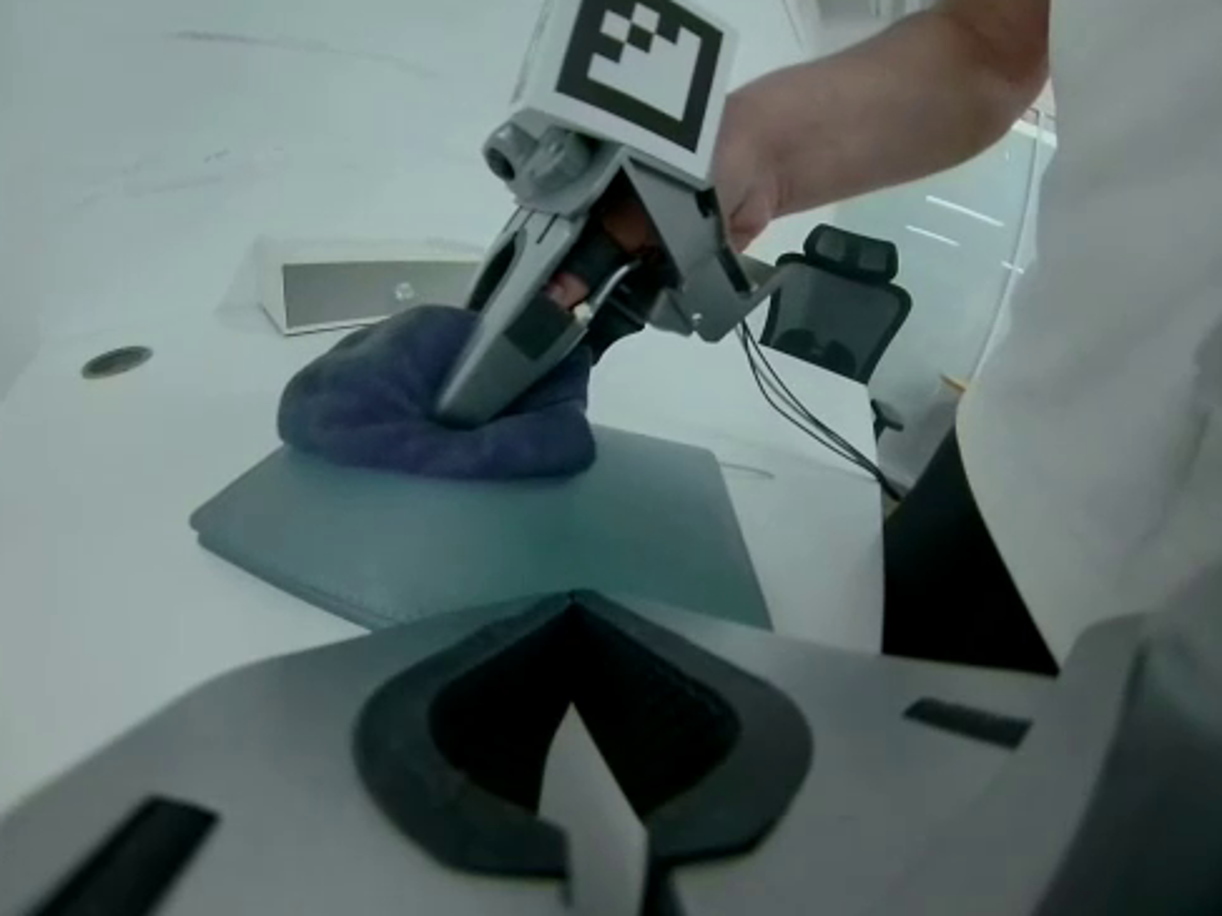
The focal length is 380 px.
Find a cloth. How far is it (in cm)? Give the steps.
Pixel: (405, 415)
Edges: (435, 307), (435, 478)
Size in the image = 478 - 307 = 171 px
True size: about 7.6 cm
Depth = focal length * true size / size in the image = 380 * 7.6 / 171 = 16.9 cm
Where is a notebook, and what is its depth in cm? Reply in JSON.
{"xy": [513, 540], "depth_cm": 14.1}
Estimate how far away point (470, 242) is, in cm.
55.8
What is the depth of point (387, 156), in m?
0.40
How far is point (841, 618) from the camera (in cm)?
13.0
